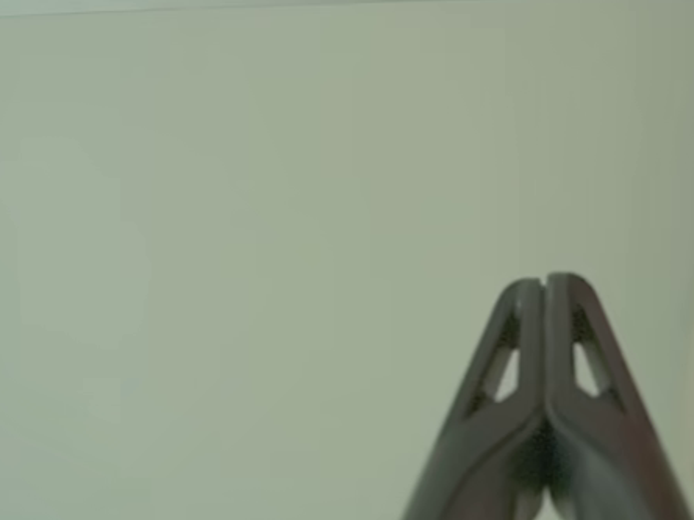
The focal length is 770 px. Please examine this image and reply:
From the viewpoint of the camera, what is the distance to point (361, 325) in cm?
76.7

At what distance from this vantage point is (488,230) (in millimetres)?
686

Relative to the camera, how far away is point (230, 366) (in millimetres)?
808

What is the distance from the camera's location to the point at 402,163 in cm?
67.8

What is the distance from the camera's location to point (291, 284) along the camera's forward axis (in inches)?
29.66
